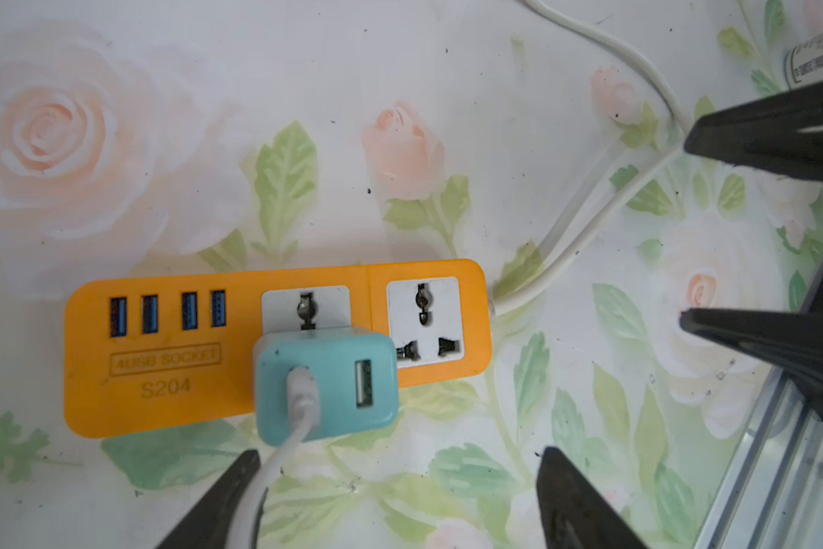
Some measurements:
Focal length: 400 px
Within 4 cm, is the end effector aimed at the orange power strip?
Answer:
no
How far to the left or right of where the gripper is pointing is the teal charger? Report lengths in cm.
Answer:
1.7 cm to the left
Along the gripper frame's vertical axis, how far is the teal charger from where the gripper points? Report lengths in cm.
Answer:
0.9 cm up
